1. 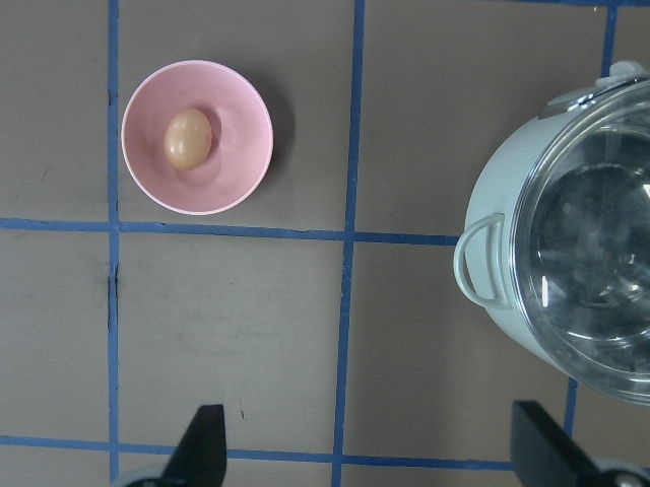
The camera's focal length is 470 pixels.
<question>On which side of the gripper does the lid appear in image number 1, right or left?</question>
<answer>right</answer>
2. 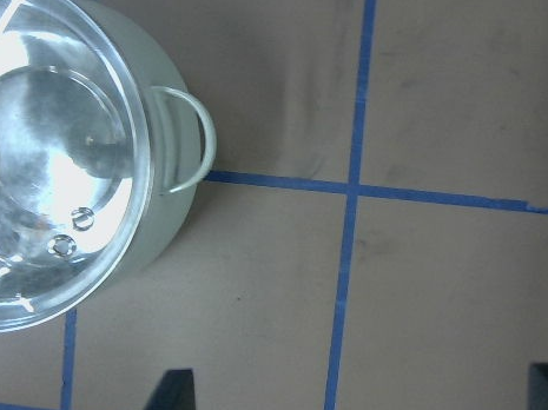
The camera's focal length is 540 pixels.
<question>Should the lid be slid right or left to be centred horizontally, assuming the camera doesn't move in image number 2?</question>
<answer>right</answer>
